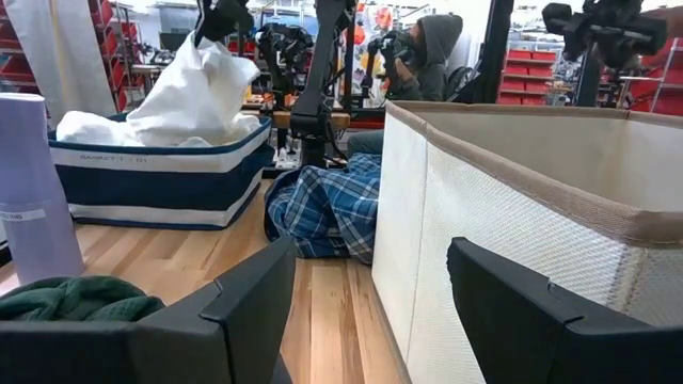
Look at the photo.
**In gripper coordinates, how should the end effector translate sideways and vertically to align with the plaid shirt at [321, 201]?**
Aligning the claw with the plaid shirt at [321, 201] in the gripper's frame takes 40mm left and 101mm down.

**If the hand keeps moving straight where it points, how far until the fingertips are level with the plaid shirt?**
In the gripper's forward direction, the gap from the tips to the plaid shirt measures 311mm.

